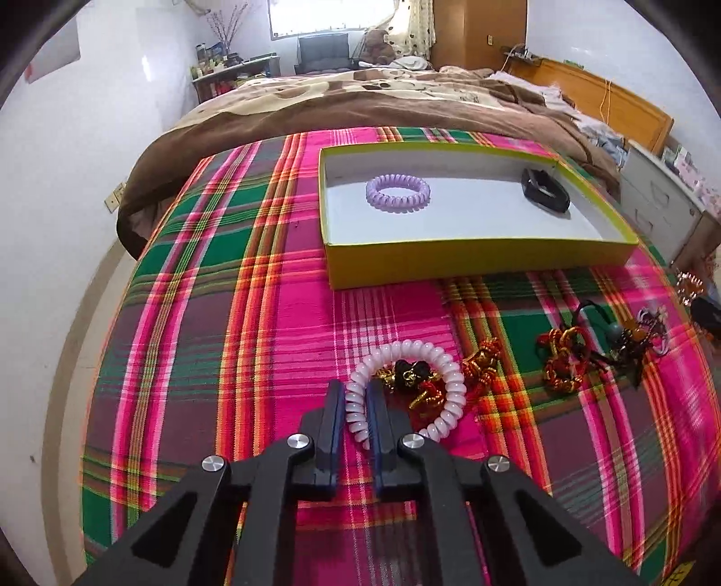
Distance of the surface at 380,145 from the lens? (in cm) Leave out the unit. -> 22.4
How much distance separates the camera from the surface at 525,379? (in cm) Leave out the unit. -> 12.5
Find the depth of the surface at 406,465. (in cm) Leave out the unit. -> 7.2
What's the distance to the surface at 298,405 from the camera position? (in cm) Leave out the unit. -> 12.4
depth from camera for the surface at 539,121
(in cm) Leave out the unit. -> 62.1
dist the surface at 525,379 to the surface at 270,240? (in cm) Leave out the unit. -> 19.0
